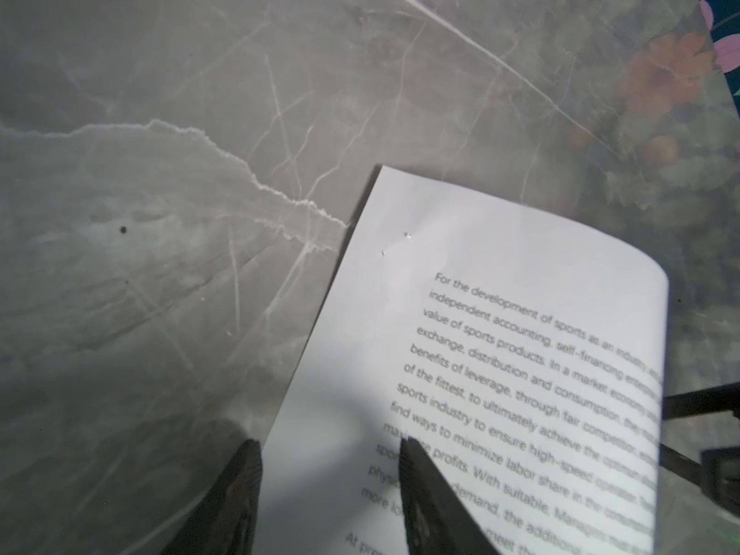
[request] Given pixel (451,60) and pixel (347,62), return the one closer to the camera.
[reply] Pixel (347,62)
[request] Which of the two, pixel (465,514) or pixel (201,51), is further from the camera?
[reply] Pixel (201,51)
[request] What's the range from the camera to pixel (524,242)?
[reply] 13.2 centimetres
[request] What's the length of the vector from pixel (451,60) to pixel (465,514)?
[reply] 18.0 centimetres
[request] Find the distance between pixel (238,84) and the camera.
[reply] 10.6 centimetres
